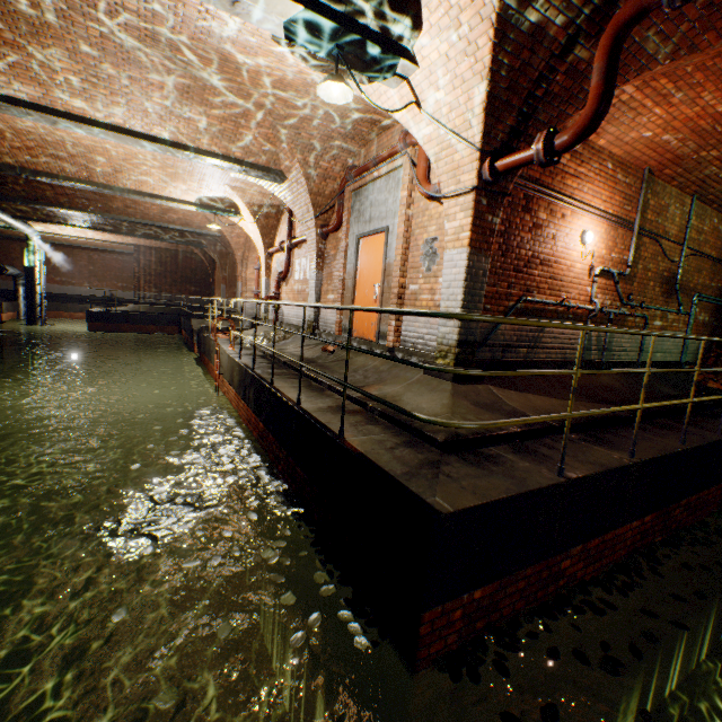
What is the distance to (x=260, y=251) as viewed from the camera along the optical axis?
547 inches

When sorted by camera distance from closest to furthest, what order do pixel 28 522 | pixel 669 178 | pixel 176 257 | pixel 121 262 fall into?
pixel 669 178 → pixel 28 522 → pixel 176 257 → pixel 121 262

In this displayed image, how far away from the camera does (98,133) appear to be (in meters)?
7.07

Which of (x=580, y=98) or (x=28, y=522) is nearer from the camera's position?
(x=580, y=98)

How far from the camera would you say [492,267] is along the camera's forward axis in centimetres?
546

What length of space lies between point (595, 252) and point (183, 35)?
736cm

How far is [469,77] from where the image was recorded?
13.5 feet

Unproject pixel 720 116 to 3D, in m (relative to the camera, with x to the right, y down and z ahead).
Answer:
(5.56, -3.78, 5.59)

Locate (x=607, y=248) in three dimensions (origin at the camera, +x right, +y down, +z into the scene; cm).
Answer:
(469, -214, 688)

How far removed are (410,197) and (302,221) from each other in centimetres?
427

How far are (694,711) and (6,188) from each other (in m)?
22.7

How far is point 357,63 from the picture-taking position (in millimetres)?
4453

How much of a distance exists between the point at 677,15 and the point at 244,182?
9796 mm

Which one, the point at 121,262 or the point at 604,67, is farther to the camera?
the point at 121,262

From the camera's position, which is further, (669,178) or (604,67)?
(669,178)

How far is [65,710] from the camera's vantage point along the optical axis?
220 inches

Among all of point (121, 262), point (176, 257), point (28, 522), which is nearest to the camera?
point (28, 522)

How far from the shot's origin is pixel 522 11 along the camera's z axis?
3562 mm

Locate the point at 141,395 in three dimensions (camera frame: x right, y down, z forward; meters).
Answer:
(-13.50, 2.12, 22.22)

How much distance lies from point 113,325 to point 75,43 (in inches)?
798

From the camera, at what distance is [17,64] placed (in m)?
5.62

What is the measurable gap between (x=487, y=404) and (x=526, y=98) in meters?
3.74

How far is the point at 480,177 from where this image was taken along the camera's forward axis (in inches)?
184
